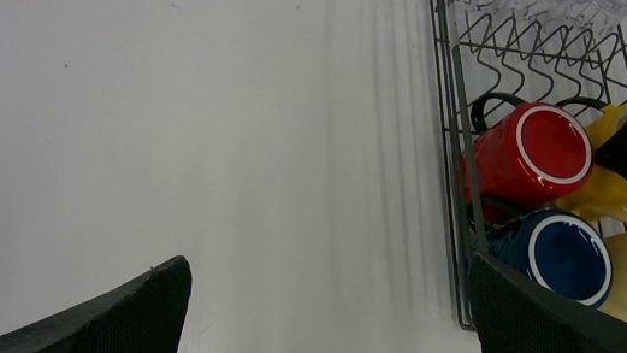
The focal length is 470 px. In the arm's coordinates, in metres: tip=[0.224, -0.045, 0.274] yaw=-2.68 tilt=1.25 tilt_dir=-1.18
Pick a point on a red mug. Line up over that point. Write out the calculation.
Red mug: at (533, 158)
Where the gripper would land: (265, 339)
Error right in the image ≈ 0.197 m
Error up in the image ≈ 0.130 m
Image right, in the arm's axes = (cos(yaw), sin(yaw)) = (cos(-2.68), sin(-2.68)) = (-0.895, -0.445)
Image up, in the arm's axes = (-sin(yaw), cos(yaw)) = (0.445, -0.895)
Move = error right × image right + error up × image up = 0.197 × (-0.895, -0.445) + 0.130 × (0.445, -0.895) = (-0.118, -0.204) m
New position = tip + move = (0.224, -0.045) + (-0.118, -0.204) = (0.106, -0.249) m
Distance to move = √((-0.118)² + (-0.204)²) = 0.236 m
Already lined up (within 0.02 m)? 0.236 ≥ 0.02, so no
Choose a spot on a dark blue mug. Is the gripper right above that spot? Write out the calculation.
Dark blue mug: at (552, 246)
Where the gripper would land: (265, 339)
Error right in the image ≈ 0.205 m
Error up in the image ≈ 0.060 m
Image right, in the arm's axes = (cos(yaw), sin(yaw)) = (cos(-2.68), sin(-2.68)) = (-0.895, -0.445)
Image up, in the arm's axes = (-sin(yaw), cos(yaw)) = (0.445, -0.895)
Move = error right × image right + error up × image up = 0.205 × (-0.895, -0.445) + 0.060 × (0.445, -0.895) = (-0.157, -0.145) m
New position = tip + move = (0.224, -0.045) + (-0.157, -0.145) = (0.067, -0.190) m
Distance to move = √((-0.157)² + (-0.145)²) = 0.214 m
Lined up (within 0.02 m)? 0.214 ≥ 0.02, so no
